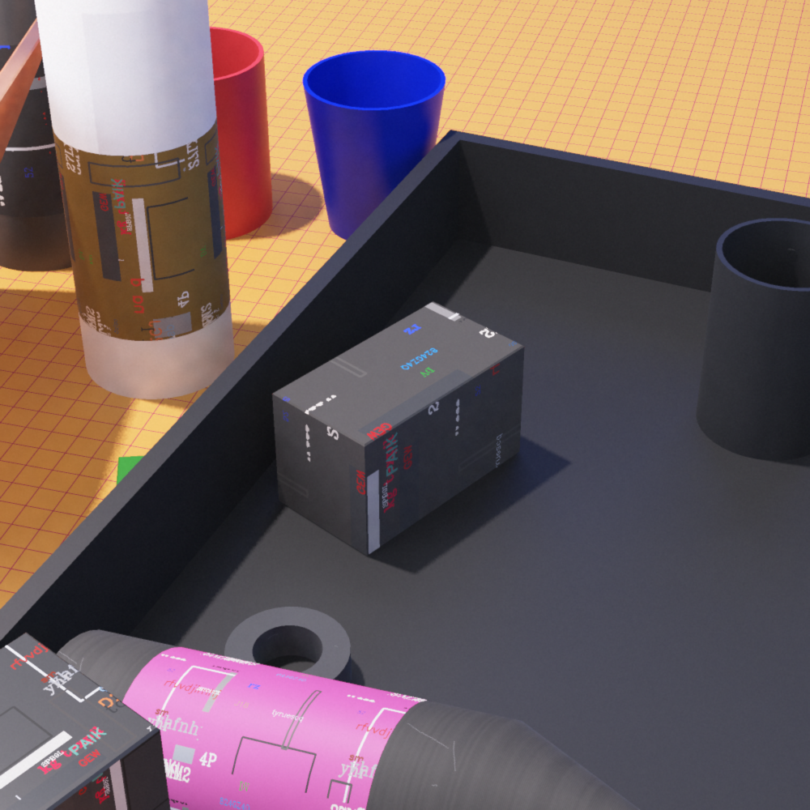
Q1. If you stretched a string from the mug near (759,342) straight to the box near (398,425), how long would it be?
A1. 19.8 centimeters

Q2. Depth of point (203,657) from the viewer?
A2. 64.8 centimeters

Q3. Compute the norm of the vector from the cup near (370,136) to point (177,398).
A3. 21.4 centimeters

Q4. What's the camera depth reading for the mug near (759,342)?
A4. 85.2 centimeters

